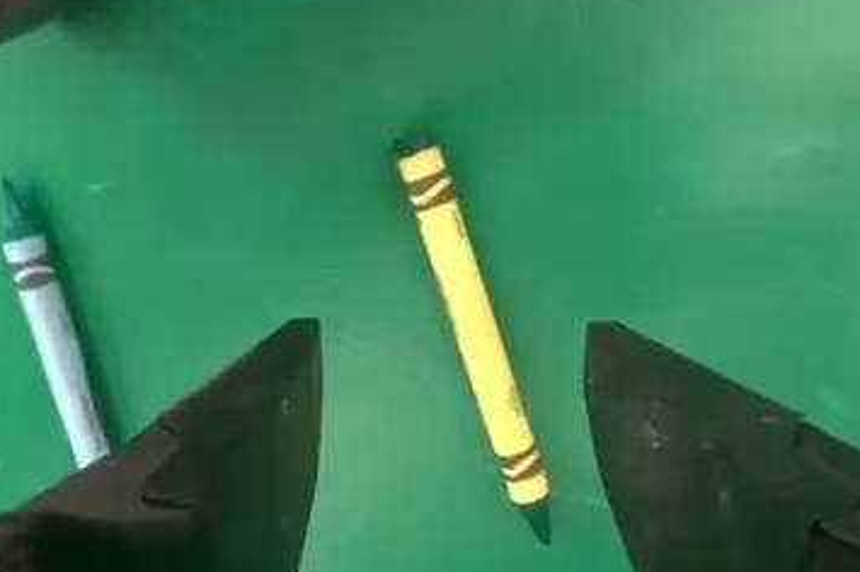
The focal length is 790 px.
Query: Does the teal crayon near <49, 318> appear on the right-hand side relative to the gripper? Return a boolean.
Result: False
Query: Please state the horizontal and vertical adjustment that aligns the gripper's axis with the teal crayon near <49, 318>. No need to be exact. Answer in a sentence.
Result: Aligning the claw with the teal crayon near <49, 318> in gripper coordinates takes 0.09 m left and 0.03 m down.
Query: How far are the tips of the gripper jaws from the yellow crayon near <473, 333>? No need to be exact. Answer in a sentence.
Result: Distance from the claw tips to the yellow crayon near <473, 333> is estimated at 0.05 m.
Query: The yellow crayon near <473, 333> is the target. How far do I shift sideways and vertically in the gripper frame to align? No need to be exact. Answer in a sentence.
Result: To center the yellow crayon near <473, 333> on the tool axis, the gripper moves 0.01 m right and 0.02 m down.
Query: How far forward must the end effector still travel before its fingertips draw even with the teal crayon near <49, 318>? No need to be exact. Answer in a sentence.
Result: In the gripper's forward direction, the gap from the tips to the teal crayon near <49, 318> measures 0.06 m.
